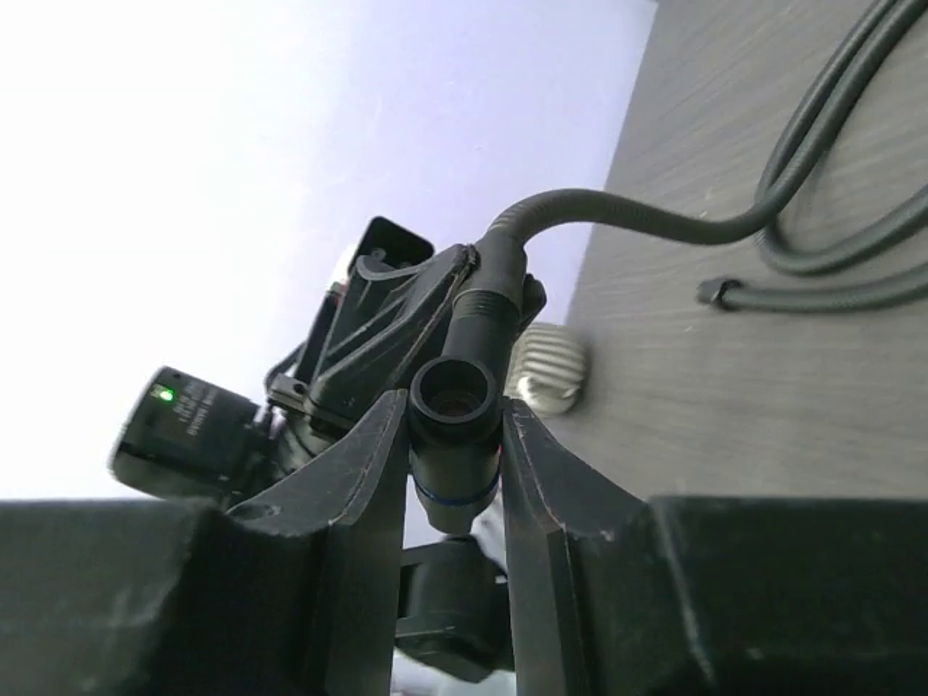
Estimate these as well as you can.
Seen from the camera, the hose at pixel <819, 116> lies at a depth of 34.9 cm.
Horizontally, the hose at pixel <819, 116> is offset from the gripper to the right.
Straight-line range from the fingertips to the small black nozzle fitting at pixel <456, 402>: 1.0 cm.
